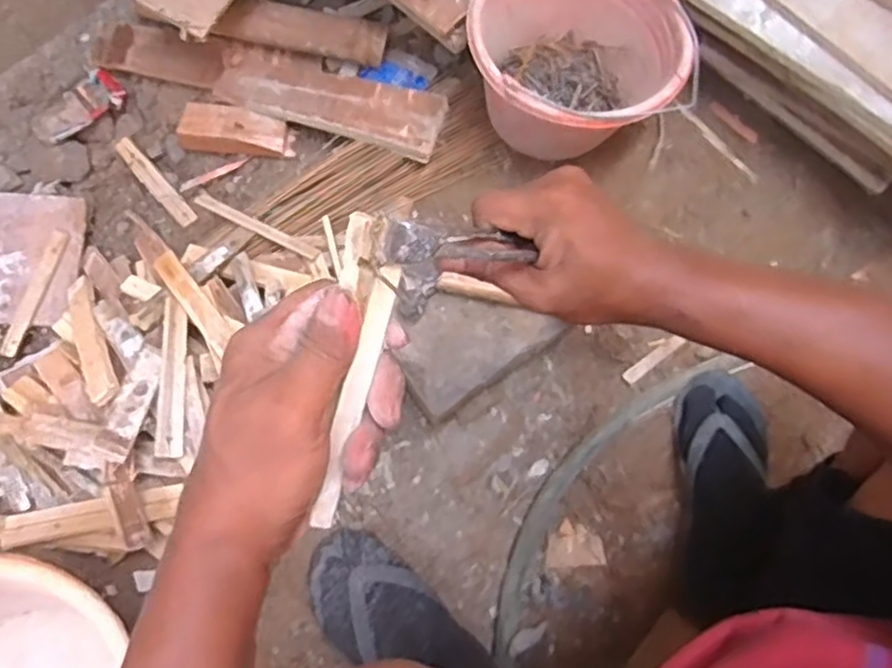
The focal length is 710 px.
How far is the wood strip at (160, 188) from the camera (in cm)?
93.7
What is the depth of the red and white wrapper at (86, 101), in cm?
96.8
